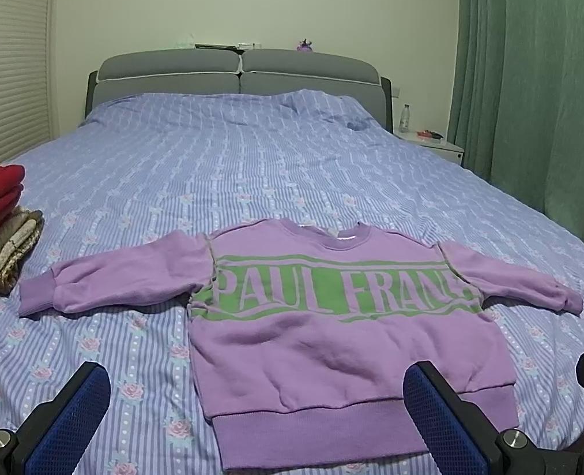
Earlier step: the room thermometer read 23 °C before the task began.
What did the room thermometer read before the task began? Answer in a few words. 23 °C
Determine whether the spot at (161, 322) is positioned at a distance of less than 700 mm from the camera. yes
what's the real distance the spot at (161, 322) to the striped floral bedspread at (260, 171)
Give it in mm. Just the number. 483
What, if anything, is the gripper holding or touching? The gripper does not appear to be holding anything.
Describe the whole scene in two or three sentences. A purple long-sleeved top with a green lettered band across the chest is spread out on a bed with a light blue patterned cover. Behind it are a grey padded headboard and a pale wall, with a green curtain and a small white nightstand on the right. Folded red and patterned fabrics are at the left edge.
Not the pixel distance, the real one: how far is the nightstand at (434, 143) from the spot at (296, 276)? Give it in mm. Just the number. 2239
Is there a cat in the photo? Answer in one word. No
